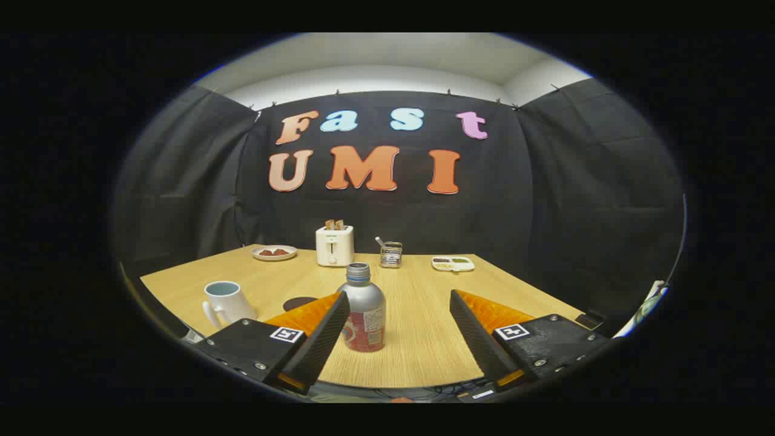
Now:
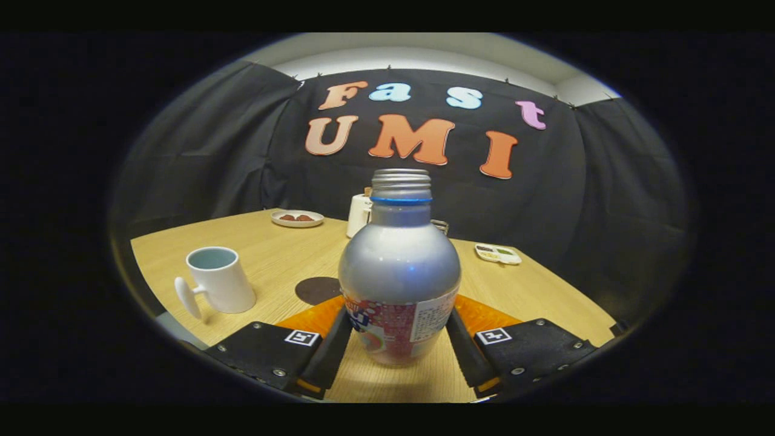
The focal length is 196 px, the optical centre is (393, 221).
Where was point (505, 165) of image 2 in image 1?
[450, 181]
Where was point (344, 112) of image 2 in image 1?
[299, 146]
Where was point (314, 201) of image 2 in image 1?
[286, 234]
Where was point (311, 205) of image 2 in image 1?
[284, 238]
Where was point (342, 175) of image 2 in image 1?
[306, 207]
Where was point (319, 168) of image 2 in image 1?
[285, 203]
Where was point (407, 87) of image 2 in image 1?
[354, 114]
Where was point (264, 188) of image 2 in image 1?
[239, 226]
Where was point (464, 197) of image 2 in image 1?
[416, 215]
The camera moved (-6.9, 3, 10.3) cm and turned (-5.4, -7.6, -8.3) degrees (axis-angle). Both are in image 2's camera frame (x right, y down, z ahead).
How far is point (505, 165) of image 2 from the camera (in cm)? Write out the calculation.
In image 1: (450, 181)
Lens distortion: too large to triangulate
Depth by eye ≈ 76.1 cm
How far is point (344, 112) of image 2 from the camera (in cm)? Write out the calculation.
In image 1: (299, 146)
Lens distortion: too large to triangulate
Depth by eye ≈ 89.4 cm
